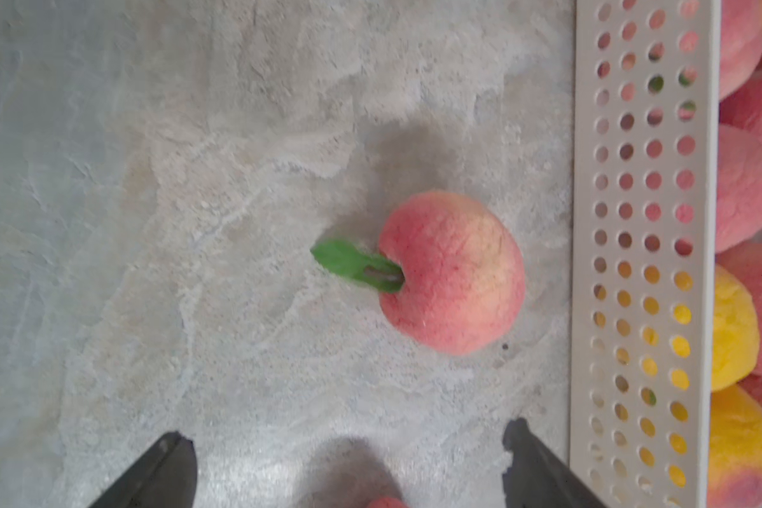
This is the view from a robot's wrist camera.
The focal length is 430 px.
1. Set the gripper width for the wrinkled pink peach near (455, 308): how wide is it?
About 51 millimeters
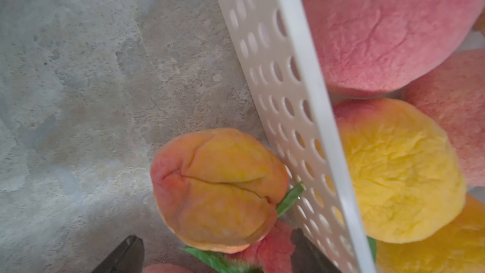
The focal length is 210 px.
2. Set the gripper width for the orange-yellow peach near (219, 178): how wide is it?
About 61 millimeters
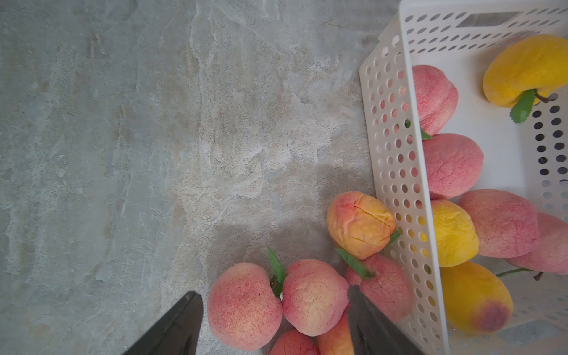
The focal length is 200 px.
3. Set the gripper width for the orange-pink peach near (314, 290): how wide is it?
About 59 millimeters
